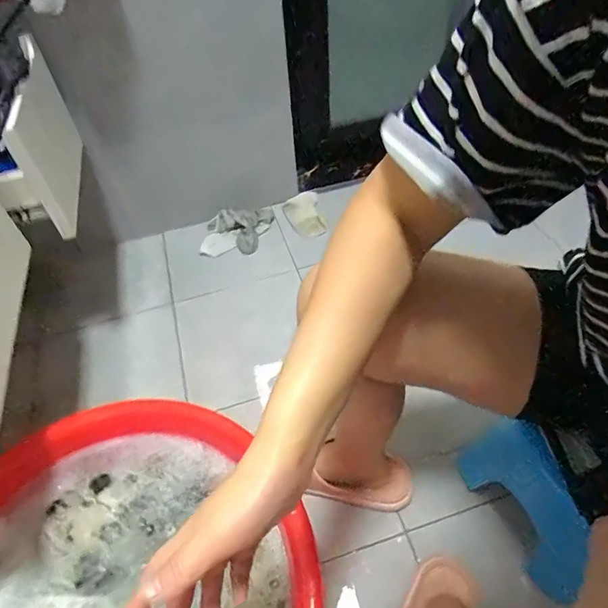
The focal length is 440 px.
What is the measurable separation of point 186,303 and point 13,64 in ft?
1.705

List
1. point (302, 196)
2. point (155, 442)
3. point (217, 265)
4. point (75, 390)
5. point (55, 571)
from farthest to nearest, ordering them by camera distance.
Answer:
point (302, 196), point (217, 265), point (75, 390), point (155, 442), point (55, 571)

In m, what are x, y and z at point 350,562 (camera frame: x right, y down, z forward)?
(0.070, 0.384, 0.652)

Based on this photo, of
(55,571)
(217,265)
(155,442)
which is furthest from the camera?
(217,265)

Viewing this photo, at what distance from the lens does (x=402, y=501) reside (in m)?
0.687

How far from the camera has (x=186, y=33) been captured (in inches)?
37.32

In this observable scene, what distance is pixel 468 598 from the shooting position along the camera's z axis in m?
0.578

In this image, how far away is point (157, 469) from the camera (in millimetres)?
633

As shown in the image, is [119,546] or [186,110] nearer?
[119,546]

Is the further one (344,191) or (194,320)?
(344,191)

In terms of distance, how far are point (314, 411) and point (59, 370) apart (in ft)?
2.652

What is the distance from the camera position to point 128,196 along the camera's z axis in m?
1.105

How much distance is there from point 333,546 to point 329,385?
47.1 centimetres

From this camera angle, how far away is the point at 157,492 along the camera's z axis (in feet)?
2.021

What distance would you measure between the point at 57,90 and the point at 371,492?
87.2cm

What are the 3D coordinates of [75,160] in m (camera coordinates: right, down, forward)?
(-0.471, -0.295, 0.903)

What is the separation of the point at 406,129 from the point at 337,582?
2.050ft

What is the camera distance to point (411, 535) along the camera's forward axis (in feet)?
2.193

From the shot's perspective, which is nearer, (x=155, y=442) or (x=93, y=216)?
(x=155, y=442)

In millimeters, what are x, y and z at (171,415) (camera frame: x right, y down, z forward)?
(-195, 164, 645)

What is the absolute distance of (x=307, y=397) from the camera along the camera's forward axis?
30.3 centimetres

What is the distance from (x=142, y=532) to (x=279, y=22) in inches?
46.49

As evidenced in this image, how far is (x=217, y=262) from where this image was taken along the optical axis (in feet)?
3.500
